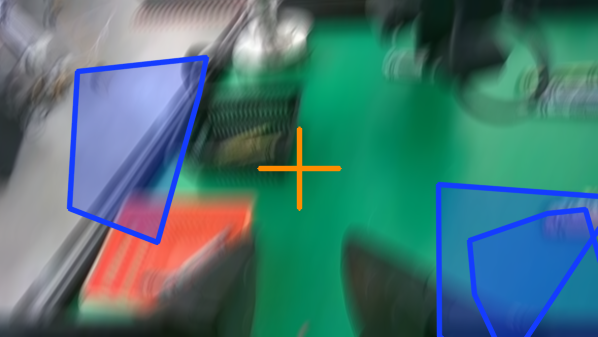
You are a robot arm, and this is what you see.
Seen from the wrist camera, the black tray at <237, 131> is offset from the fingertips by 5.9 centimetres left.
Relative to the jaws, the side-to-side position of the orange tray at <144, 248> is 15.6 centimetres left.
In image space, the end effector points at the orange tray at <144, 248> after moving down.
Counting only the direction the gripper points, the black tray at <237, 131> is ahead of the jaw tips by 38.4 centimetres.
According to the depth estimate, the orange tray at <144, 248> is 38.4 centimetres from the camera.
